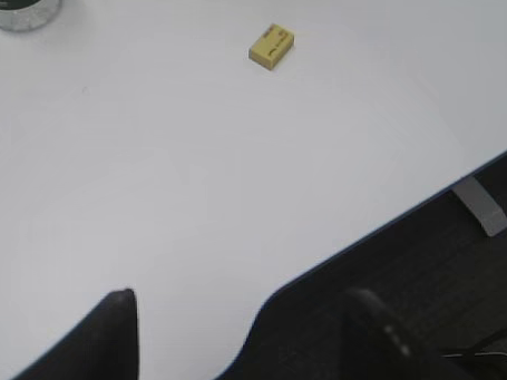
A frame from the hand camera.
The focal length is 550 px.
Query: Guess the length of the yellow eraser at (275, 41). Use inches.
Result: It's 1.3 in long.
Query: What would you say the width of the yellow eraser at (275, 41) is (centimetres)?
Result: It measures about 2.1 cm.
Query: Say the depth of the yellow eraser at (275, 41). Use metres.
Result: I'd say 0.403 m.
